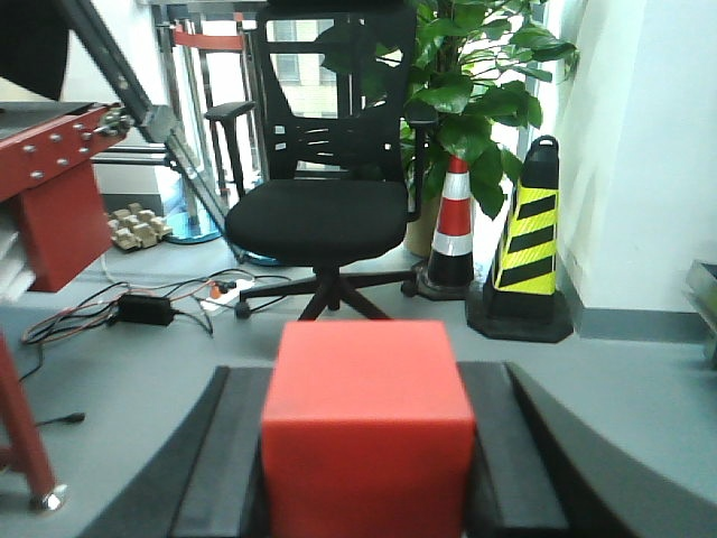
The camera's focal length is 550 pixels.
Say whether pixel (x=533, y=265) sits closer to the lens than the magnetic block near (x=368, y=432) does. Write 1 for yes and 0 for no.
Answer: 0
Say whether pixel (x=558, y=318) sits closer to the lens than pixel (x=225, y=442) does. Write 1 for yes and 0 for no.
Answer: 0
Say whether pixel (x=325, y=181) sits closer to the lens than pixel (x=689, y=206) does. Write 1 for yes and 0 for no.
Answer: 0
